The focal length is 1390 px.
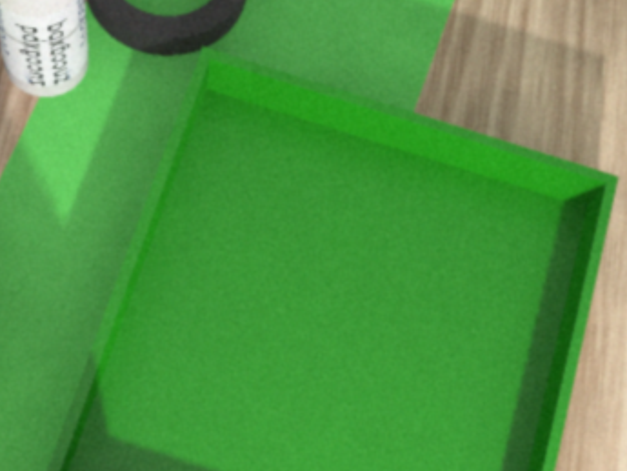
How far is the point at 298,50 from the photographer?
3.007 ft

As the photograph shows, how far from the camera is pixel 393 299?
85.9 centimetres

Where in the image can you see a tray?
(337, 371)

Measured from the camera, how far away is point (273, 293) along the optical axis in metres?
0.852

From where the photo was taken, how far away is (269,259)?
85.9 centimetres

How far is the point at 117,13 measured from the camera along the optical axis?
884mm
